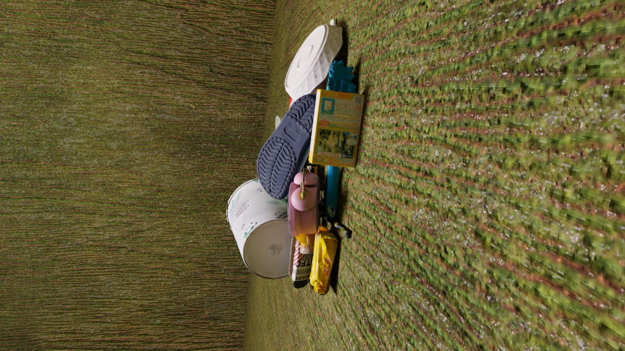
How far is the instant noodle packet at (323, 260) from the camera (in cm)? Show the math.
Edges: (328, 229), (316, 291)
Physical size ~ 13.5 cm
Apparent size = sqrt((328 - 316)**2 + (291 - 229)**2) = 63 px
Focal length ~ 450 px
Depth = focal length * physical size / apparent size = 450 * 13.5 / 63 = 96.4 cm
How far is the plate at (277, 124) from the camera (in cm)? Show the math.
Edges: (277, 115), (281, 198)
Physical size ~ 23.2 cm
Apparent size = sqrt((281 - 277)**2 + (198 - 115)**2) = 83 px
Depth = focal length * physical size / apparent size = 450 * 23.2 / 83 = 125.8 cm
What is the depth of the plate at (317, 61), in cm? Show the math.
Edges: (333, 19), (291, 102)
Physical size ~ 22.2 cm
Apparent size = sqrt((333 - 291)**2 + (102 - 19)**2) = 93 px
Depth = focal length * physical size / apparent size = 450 * 22.2 / 93 = 107.4 cm
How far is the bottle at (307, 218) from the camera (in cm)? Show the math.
Edges: (304, 173), (304, 253)
Physical size ~ 19.2 cm
Apparent size = 253 - 173 = 80 px
Depth = focal length * physical size / apparent size = 450 * 19.2 / 80 = 108.0 cm
